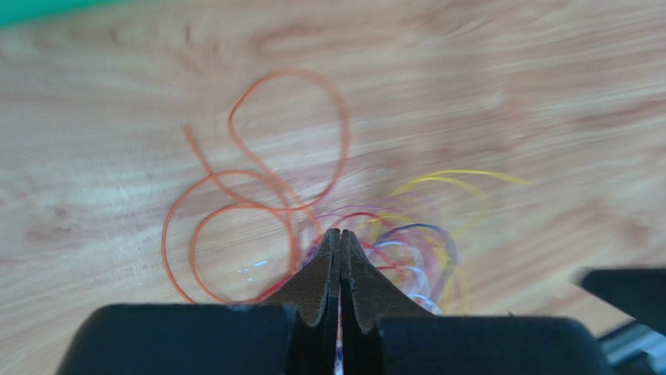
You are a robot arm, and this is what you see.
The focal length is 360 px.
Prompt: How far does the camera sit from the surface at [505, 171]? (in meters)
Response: It's roughly 0.325 m from the lens.

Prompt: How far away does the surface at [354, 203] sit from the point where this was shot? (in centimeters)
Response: 27.9 cm.

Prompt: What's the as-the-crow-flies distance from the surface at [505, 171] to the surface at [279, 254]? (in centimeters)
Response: Best guess: 21.7 cm.

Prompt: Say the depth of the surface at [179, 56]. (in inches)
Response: The depth is 8.9 in.

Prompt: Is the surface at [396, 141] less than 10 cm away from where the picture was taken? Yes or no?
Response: No

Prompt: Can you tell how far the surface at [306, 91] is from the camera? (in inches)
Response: I'd say 10.1 in.

